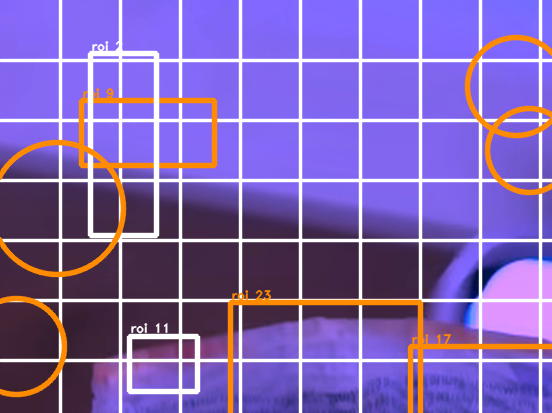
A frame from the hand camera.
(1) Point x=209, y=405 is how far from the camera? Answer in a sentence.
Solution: From the viewpoint of this photo, point x=209, y=405 is 68 mm away.
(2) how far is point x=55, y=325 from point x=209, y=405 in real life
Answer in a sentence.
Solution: The 3D distance between point x=209, y=405 and point x=55, y=325 comes to 334 mm.
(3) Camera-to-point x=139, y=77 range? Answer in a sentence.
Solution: The photo places point x=139, y=77 at a depth of 301 mm.
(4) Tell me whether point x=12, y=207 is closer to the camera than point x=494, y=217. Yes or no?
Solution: no
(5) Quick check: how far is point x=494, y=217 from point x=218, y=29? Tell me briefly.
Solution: Straight-line distance, point x=494, y=217 to point x=218, y=29: 137 mm.
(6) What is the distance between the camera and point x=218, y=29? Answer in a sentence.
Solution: Point x=218, y=29 has a depth from the camera of 244 mm.
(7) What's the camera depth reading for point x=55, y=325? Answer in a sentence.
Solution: Point x=55, y=325 appears at a camera distance of 378 mm.
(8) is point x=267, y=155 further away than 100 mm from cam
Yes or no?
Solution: yes
